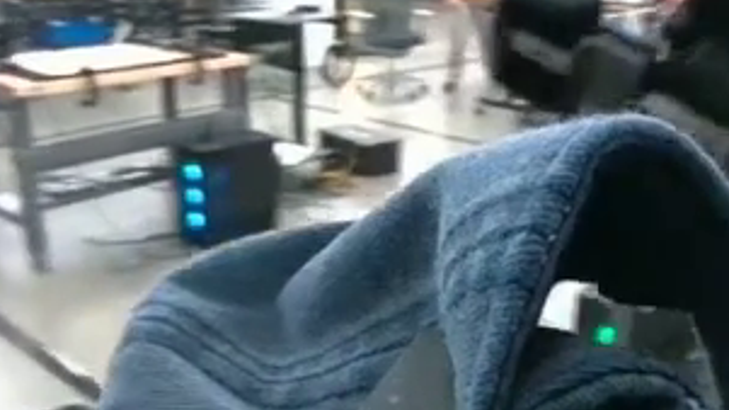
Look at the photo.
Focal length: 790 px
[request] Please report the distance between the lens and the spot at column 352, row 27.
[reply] approx. 518 centimetres
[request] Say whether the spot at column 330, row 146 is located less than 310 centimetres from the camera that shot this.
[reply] no
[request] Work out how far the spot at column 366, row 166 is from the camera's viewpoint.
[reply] approx. 454 centimetres
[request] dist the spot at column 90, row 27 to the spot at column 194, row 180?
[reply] approx. 106 centimetres
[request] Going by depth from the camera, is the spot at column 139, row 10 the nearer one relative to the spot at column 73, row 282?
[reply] no
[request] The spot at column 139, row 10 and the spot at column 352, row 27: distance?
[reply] approx. 156 centimetres
